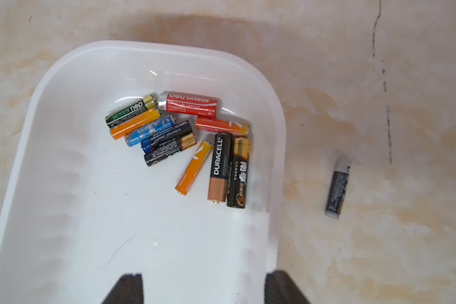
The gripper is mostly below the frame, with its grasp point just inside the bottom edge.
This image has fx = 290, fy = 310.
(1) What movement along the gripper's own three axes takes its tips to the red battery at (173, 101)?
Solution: 2.3 cm to the left, 0.5 cm up, 15.7 cm forward
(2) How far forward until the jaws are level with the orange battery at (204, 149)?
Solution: roughly 14.0 cm
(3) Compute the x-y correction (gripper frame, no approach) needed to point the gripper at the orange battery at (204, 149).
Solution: 0.2 cm to the right, 2.7 cm down
